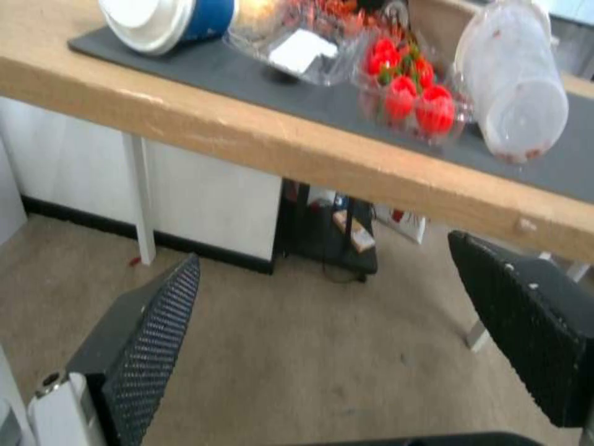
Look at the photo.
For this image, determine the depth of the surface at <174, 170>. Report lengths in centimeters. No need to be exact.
95 cm.

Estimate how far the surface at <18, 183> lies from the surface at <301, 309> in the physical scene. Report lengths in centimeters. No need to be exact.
103 cm.

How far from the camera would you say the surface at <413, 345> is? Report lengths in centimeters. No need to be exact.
105 cm.

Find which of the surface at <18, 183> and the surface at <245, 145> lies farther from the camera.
The surface at <18, 183>.

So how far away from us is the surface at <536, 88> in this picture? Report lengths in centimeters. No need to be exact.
22 cm.

